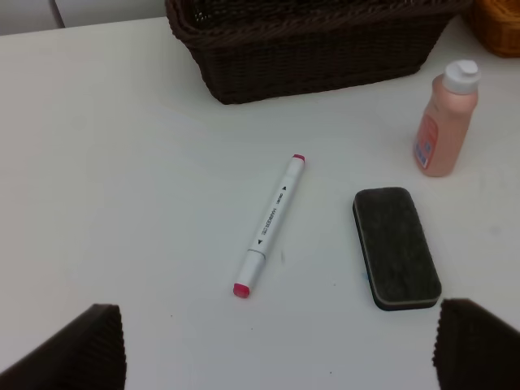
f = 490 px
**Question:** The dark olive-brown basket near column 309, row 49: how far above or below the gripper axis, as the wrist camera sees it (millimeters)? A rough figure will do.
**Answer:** 18 up

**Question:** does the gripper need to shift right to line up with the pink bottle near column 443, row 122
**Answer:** Yes.

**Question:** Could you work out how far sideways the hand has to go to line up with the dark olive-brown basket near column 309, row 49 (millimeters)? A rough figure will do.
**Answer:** 44 right

